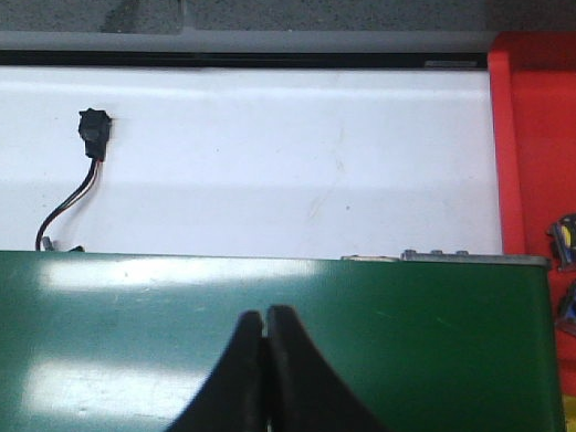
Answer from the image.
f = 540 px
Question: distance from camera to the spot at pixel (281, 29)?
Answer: Its depth is about 36.9 cm.

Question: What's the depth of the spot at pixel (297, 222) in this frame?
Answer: Looks like 38.2 cm.

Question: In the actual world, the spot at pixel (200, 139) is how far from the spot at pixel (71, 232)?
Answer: I'd say 11.7 cm.

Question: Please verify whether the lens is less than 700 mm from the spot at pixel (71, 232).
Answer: yes

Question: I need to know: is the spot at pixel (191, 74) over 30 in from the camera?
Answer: no

